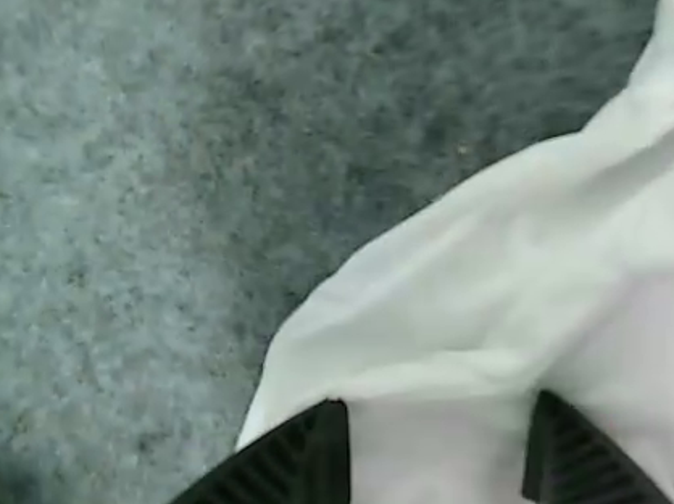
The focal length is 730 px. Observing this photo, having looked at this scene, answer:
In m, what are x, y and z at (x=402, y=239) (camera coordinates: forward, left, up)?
(0.124, -0.011, 0.002)

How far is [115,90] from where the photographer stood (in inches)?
5.23

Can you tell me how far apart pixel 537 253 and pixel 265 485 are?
0.056 meters

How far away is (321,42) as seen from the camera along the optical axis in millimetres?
127

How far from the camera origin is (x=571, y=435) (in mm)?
109

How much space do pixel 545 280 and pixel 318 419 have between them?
0.043 meters

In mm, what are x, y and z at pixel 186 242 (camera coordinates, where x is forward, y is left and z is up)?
(134, 27, 2)

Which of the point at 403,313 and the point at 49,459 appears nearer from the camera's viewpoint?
the point at 403,313

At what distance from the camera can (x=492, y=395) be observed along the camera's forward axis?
4.79 inches

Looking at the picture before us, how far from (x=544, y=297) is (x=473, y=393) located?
2.1 centimetres

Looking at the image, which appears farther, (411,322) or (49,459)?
(49,459)

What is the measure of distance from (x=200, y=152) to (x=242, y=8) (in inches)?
0.99

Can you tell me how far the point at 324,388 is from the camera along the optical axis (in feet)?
0.412

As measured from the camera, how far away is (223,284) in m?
0.134

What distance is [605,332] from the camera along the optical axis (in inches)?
4.58

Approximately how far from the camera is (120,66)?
5.21 inches

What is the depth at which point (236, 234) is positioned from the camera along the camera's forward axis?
133 mm

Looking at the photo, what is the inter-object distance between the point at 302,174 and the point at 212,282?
0.085 ft

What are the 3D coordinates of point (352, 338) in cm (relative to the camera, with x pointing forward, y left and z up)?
(12.5, -0.3, -1.5)

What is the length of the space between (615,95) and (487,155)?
0.023 metres

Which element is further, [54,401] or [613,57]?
[54,401]
